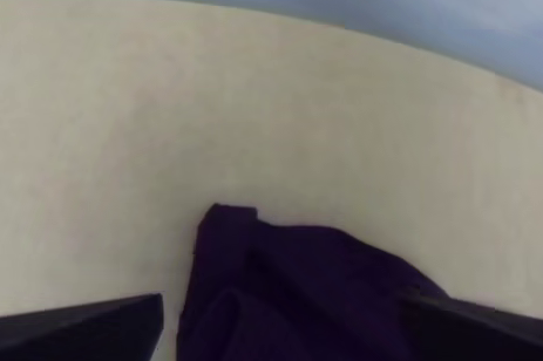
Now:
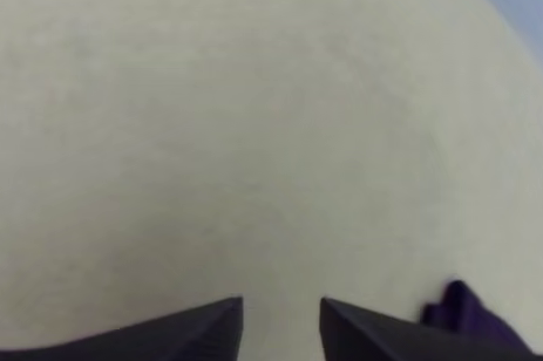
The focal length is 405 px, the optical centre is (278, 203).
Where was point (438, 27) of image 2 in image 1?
[218, 129]
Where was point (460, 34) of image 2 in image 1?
[257, 113]
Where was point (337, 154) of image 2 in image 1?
hidden
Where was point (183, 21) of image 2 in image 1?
out of view
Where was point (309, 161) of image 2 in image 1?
out of view
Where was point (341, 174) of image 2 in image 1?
out of view
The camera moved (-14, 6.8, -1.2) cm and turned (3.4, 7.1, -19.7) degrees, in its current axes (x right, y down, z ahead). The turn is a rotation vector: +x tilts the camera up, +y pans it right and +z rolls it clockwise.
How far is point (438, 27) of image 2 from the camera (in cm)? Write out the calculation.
Same point in image 1: (218, 129)
Lens distortion: too large to triangulate
Estimated depth ≈ 21.6 cm
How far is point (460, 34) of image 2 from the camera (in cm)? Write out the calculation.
Same point in image 1: (257, 113)
Lens distortion: too large to triangulate
Estimated depth ≈ 22.7 cm
